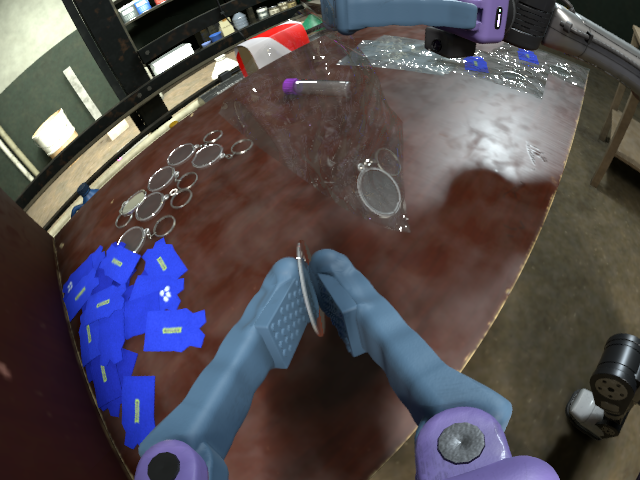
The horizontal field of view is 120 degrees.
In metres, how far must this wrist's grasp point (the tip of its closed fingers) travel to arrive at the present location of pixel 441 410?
0.087

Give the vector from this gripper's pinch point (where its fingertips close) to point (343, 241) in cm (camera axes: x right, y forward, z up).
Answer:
(2.4, 13.2, 1.6)

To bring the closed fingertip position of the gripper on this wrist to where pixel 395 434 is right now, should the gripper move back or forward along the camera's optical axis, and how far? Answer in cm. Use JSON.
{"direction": "forward", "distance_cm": 3.6}

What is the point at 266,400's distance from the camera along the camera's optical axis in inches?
7.90

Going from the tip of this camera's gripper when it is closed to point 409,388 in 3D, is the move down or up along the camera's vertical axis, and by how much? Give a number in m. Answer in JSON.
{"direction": "down", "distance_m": 0.018}

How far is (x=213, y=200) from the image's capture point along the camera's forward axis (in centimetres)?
33.4

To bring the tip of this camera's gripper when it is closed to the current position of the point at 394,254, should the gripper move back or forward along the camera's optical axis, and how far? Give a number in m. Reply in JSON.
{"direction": "forward", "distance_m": 0.114}

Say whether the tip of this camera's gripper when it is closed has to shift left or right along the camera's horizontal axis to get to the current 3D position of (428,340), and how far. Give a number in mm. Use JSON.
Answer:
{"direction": "right", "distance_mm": 81}

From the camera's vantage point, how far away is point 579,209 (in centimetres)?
95.7

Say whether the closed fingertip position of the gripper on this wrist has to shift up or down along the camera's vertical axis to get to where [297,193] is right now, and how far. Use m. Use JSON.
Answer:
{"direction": "up", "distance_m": 0.065}

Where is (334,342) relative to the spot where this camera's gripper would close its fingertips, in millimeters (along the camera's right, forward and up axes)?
(14, 83, -58)

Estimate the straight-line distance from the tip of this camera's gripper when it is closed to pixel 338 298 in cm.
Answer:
3.6

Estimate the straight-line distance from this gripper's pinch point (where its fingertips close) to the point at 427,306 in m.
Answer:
0.122

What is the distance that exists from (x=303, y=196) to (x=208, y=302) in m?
0.139

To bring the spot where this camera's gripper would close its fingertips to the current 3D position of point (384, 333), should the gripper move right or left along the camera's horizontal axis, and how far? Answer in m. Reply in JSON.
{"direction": "right", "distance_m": 0.021}

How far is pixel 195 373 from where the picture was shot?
0.727 feet

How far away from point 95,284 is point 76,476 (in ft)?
0.760

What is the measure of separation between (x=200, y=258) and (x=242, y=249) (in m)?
0.047

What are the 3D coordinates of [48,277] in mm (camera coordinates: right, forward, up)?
(-370, 299, -51)

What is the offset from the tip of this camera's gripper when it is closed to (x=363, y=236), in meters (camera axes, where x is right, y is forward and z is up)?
(0.041, 0.130, 0.021)
